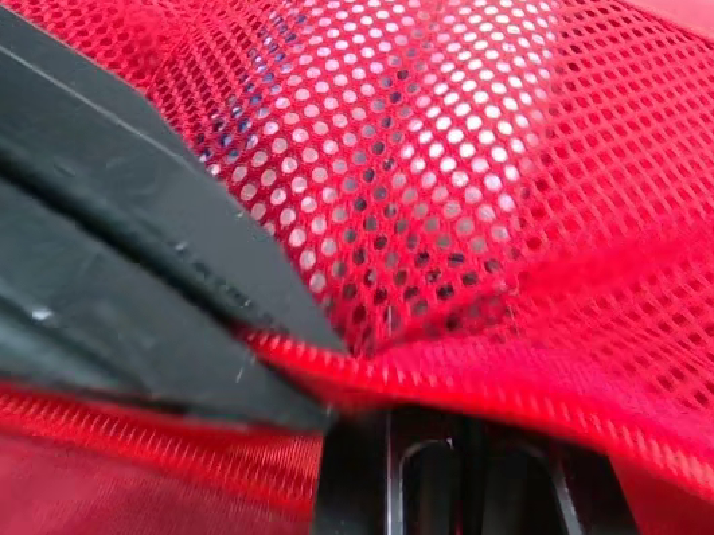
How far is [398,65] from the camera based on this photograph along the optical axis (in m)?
0.10

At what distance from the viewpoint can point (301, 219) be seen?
0.279ft

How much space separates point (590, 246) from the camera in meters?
0.09

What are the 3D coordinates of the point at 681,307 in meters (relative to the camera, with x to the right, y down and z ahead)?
(0.058, 0.007, 0.090)

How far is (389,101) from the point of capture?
9.7 cm

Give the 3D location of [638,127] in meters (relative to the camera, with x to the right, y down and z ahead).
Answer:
(0.058, -0.029, 0.105)

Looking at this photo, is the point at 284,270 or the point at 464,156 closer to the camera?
the point at 284,270

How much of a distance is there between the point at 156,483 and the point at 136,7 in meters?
0.11

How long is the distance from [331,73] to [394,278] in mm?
46

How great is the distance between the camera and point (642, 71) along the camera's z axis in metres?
0.11

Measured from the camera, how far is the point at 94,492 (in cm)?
8.4

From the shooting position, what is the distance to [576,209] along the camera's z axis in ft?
0.30

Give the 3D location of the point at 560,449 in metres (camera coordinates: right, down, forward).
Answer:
(0.024, 0.021, 0.060)

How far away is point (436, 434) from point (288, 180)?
1.91 inches

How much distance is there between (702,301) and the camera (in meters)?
0.09

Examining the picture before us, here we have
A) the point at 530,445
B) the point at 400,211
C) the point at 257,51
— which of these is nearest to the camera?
the point at 530,445

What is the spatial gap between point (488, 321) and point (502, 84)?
1.99 inches

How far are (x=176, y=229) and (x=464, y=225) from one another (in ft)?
0.14

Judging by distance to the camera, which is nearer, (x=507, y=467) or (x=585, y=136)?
(x=507, y=467)

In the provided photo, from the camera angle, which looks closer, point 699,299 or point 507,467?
point 507,467

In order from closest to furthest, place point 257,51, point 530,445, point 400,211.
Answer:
point 530,445 < point 400,211 < point 257,51

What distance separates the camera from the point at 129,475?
0.279 feet

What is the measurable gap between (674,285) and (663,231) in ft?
0.03
